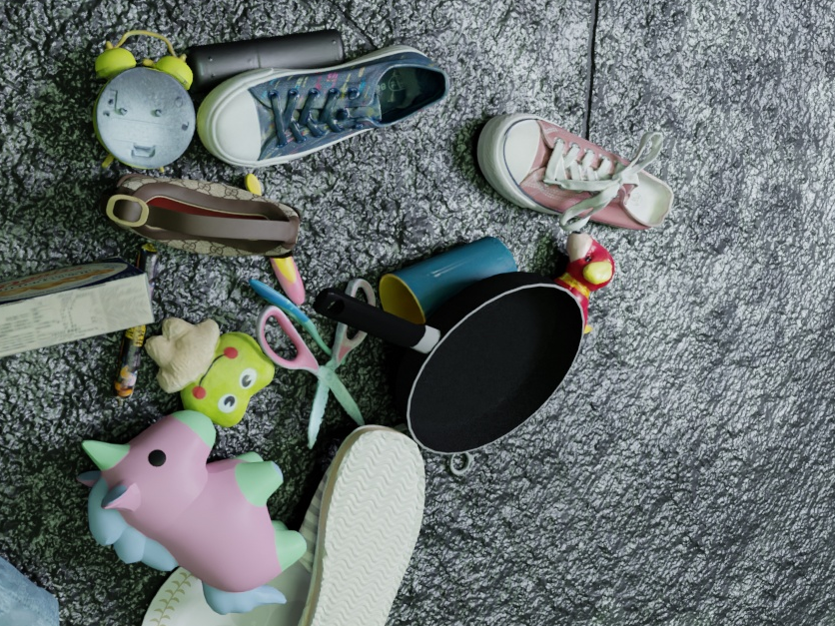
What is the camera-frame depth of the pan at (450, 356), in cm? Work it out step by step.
Edges: (324, 317), (572, 294)
Real span across the view ≈ 22.6 cm
Span in the image = √((572 - 324)² + (317 - 294)²) = 249 px
Focal length ≈ 920 px
Distance = focal length × real span / span in the image = 920 × 22.6 / 249 = 83.5 cm
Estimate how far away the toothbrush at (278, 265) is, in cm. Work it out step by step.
Edges: (246, 175), (300, 305)
Real span across the view ≈ 13.2 cm
Span in the image = √((300 - 246)² + (305 - 175)²) = 141 px
Distance = focal length × real span / span in the image = 920 × 13.2 / 141 = 86.1 cm
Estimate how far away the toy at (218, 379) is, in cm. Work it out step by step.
Edges: (147, 340), (243, 416)
Real span across the view ≈ 11.3 cm
Span in the image = √((243 - 147)² + (416 - 340)²) = 122 px
Distance = focal length × real span / span in the image = 920 × 11.3 / 122 = 85.2 cm
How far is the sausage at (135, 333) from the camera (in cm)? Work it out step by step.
Edges: (152, 243), (122, 397)
Real span across the view ≈ 14.1 cm
Span in the image = √((152 - 122)² + (397 - 243)²) = 157 px
Distance = focal length × real span / span in the image = 920 × 14.1 / 157 = 82.6 cm
